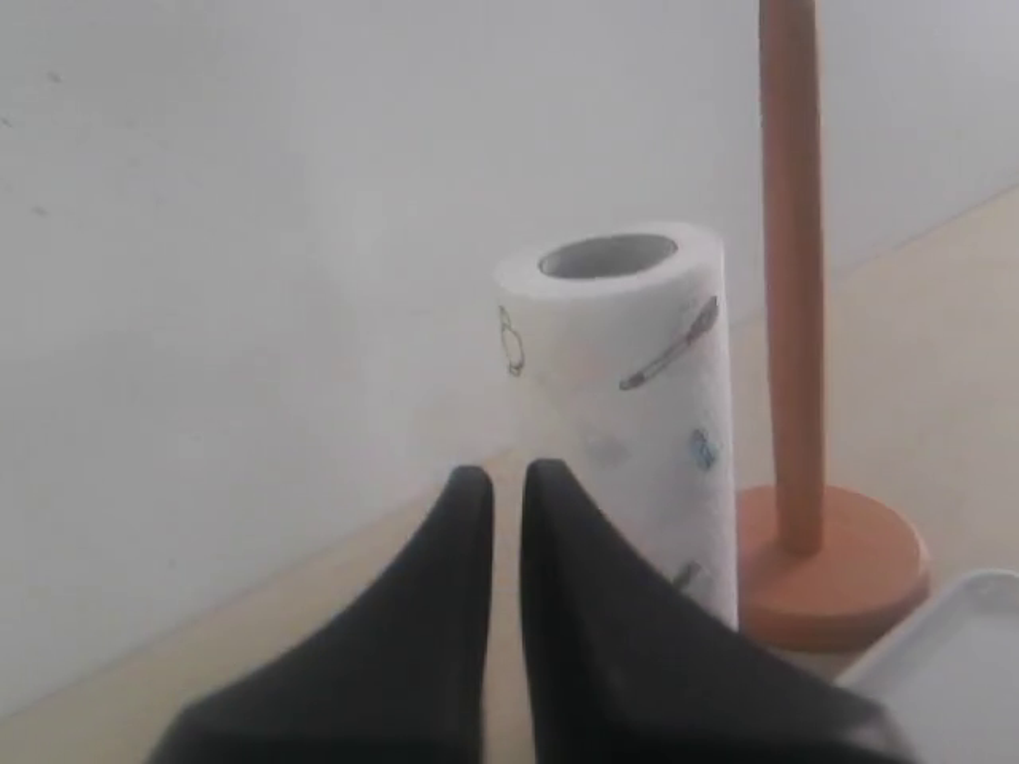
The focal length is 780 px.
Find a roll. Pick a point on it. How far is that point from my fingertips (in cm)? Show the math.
Where the fingertips would meet: pixel (517, 555), depth ≈ 12.0 cm
Roll: pixel (637, 365), depth ≈ 23.9 cm
Ahead = object depth - fingertip depth = 23.9 - 12.0 = 11.9 cm
Right of the fingertips ≈ 3.8 cm
Down from the fingertips ≈ -2.6 cm
Distance = sqrt(ahead^2 + right^2 + down^2) = sqrt(11.9^2 + 3.8^2 + (-2.6)^2) = 12.8 cm
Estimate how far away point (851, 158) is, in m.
0.827
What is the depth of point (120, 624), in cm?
48.6
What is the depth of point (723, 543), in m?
0.282
